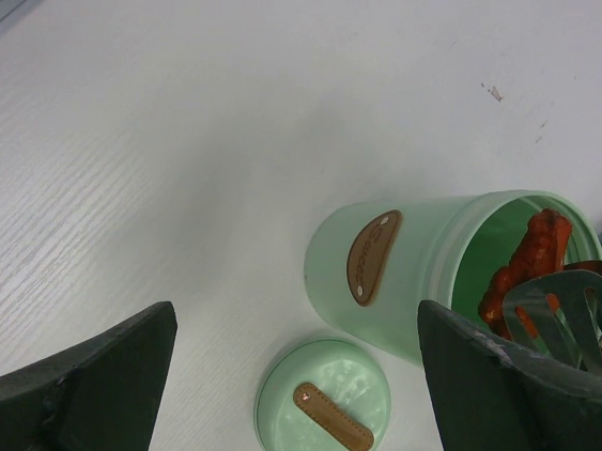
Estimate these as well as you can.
Which way is the lid at pixel (x=323, y=403), left or right of the gripper jaws?
Options: left | right
-> right
how far forward must the claw go to be level with the lid at pixel (x=323, y=403)
Options: 0.6 in | 1.1 in
-> 1.1 in
